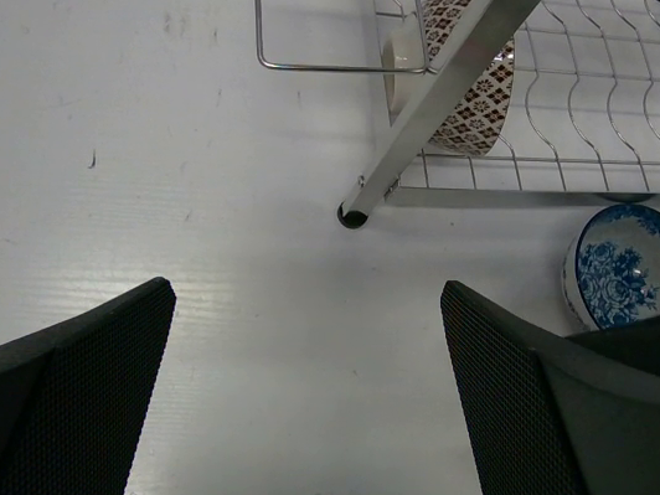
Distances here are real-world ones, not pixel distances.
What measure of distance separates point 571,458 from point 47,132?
38.2 centimetres

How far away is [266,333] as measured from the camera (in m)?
0.340

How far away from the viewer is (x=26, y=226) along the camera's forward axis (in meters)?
0.326

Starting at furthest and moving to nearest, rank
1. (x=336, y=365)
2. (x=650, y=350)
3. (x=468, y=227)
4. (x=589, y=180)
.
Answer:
(x=589, y=180), (x=468, y=227), (x=336, y=365), (x=650, y=350)

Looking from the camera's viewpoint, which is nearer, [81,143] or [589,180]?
[81,143]

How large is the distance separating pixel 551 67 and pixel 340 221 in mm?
266

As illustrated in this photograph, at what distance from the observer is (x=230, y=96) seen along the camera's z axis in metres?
0.382

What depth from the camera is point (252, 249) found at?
354 millimetres

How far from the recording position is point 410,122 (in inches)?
9.16

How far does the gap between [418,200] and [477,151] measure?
78 millimetres

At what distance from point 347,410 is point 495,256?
16.9 centimetres

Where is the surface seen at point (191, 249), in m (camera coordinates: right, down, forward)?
(-0.098, 0.002, 0.345)

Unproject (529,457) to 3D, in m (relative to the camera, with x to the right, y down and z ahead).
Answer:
(0.035, 0.037, 0.087)

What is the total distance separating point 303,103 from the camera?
15.48 inches

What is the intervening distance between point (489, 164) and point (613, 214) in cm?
10.2

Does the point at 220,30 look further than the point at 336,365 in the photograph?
Yes

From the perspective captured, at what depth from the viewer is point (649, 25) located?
1.633 feet

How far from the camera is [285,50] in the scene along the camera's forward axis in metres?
0.404

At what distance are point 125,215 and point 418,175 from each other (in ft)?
0.747

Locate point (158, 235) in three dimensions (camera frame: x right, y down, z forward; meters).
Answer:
(-0.122, -0.009, 0.342)

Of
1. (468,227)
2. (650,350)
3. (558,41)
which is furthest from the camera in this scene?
(558,41)

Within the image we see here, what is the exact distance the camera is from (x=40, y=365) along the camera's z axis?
83mm

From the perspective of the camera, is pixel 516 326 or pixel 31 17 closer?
pixel 516 326
